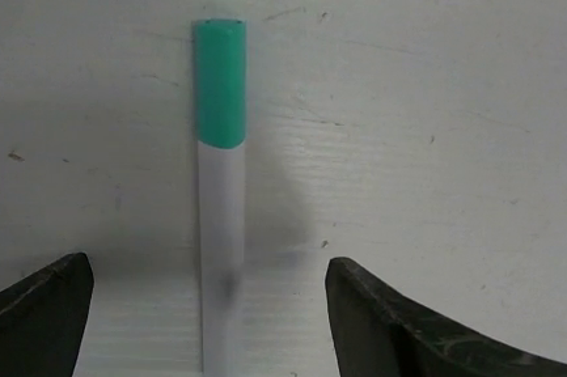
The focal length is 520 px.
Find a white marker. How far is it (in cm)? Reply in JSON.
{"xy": [218, 37], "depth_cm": 12.2}
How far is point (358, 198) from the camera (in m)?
0.16
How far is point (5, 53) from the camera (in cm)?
12.1
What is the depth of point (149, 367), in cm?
17.3
